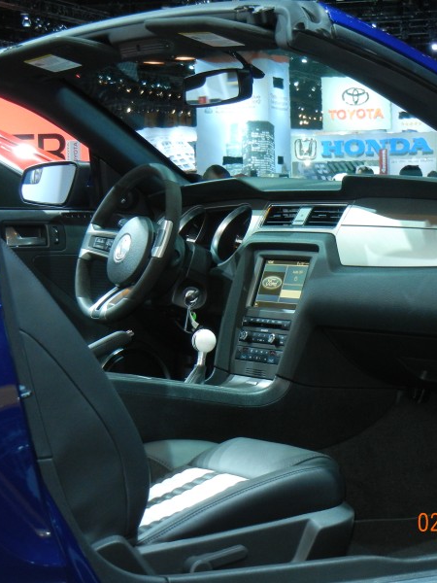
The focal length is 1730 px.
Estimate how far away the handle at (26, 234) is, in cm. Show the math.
Edge pixels: (4, 236), (47, 234)
Actual span: about 10.0 cm
Span in the image = sqrt((47 - 4)^2 + (236 - 234)^2) = 43 px
Distance = focal length * actual span / span in the image = 1730 * 10.0 / 43 = 402.3 cm
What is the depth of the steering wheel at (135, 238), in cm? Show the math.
Edge pixels: (159, 164), (103, 322)
Actual span: about 37.0 cm
Span in the image = sqrt((159 - 103)^2 + (322 - 164)^2) = 168 px
Distance = focal length * actual span / span in the image = 1730 * 37.0 / 168 = 381.0 cm
